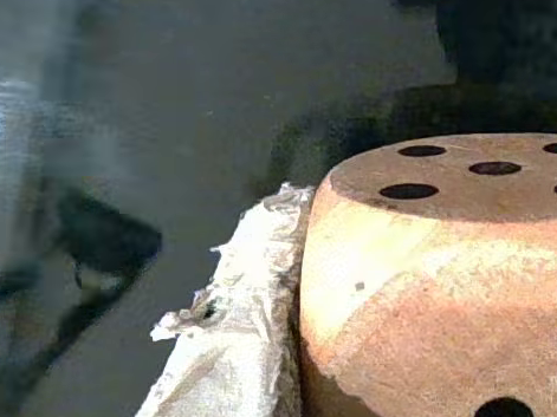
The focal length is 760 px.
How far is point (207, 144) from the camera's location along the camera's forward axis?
0.519 feet

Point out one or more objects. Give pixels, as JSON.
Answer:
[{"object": "tan die", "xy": [494, 345]}]

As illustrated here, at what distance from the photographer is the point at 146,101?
16.0 centimetres

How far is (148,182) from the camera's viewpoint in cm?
16.6

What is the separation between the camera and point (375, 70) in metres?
0.143

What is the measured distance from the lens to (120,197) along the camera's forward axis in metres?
0.169

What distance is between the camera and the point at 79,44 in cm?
16.1

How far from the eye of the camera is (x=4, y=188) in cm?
18.1
